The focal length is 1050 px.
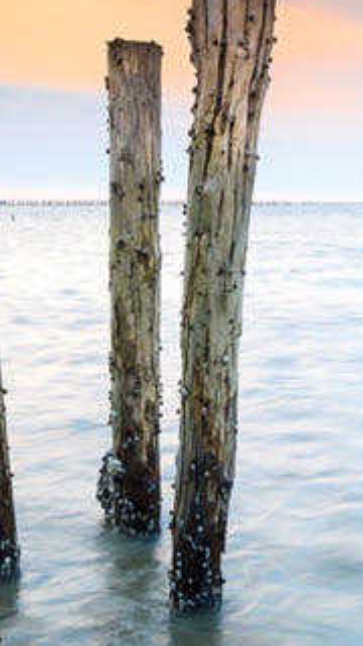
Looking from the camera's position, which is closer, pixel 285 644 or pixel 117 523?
pixel 285 644

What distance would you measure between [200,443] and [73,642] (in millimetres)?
1361

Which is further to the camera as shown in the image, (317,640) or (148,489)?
(148,489)

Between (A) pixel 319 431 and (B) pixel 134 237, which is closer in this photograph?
(B) pixel 134 237

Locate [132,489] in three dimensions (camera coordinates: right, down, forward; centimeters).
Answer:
(-36, 120, 754)

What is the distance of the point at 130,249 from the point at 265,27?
6.31 ft

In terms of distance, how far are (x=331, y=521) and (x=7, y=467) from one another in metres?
3.11

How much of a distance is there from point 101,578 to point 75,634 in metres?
0.88

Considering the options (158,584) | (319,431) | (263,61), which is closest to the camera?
(263,61)

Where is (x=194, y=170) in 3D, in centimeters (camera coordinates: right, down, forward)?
(7, -82, 574)

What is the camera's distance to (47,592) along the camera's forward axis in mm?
6691

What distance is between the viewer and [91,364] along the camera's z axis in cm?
1580

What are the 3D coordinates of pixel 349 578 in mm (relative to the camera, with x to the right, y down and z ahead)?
(1135, 1730, 7213)

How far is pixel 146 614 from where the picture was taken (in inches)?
249

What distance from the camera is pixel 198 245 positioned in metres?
5.78

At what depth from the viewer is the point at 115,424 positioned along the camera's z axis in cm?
723

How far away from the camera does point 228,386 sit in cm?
597

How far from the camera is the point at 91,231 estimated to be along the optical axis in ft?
256

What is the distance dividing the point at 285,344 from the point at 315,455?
773 cm

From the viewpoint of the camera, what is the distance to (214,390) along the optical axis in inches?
233

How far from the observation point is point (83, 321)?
69.3 feet

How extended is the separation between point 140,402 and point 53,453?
11.7 feet

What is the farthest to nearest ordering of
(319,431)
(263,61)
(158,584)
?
(319,431) → (158,584) → (263,61)
